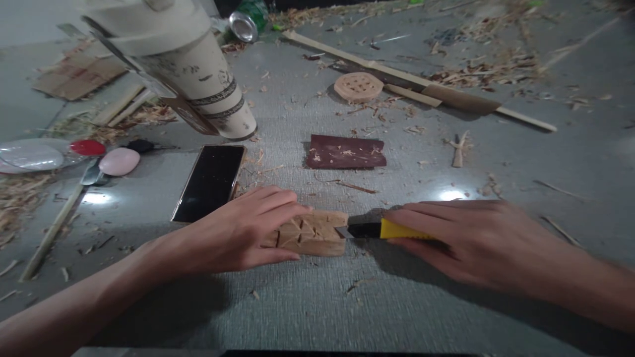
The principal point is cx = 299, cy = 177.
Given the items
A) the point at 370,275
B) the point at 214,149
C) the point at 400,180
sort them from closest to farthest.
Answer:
the point at 370,275 < the point at 400,180 < the point at 214,149

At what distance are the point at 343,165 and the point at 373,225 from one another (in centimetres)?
11.1

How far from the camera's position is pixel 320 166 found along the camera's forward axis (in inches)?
9.21

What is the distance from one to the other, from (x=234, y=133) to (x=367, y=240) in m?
0.28

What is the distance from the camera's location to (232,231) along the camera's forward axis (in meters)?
0.14

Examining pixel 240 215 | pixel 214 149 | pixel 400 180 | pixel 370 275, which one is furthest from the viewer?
pixel 214 149

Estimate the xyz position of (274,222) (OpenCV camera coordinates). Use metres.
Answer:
(-0.024, 0.057, 0.150)

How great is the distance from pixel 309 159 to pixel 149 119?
1.106ft

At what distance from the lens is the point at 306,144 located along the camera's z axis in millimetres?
260

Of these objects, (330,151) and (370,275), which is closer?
(370,275)

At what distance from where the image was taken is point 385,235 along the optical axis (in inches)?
6.69

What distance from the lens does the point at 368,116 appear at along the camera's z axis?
0.895ft

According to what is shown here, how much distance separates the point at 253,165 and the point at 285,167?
0.05 metres

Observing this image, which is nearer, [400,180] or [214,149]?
[400,180]

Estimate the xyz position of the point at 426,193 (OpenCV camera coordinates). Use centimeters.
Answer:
(17.2, 2.7, 21.3)

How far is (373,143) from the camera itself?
242 millimetres

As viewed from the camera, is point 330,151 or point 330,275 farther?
point 330,151

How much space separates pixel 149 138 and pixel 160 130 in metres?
0.03

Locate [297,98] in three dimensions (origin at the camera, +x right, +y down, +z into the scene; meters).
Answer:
(-0.004, -0.206, 0.303)

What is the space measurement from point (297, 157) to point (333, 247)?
6.76 inches

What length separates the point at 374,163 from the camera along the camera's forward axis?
223 mm

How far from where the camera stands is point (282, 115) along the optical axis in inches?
11.37

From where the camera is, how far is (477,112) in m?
0.25
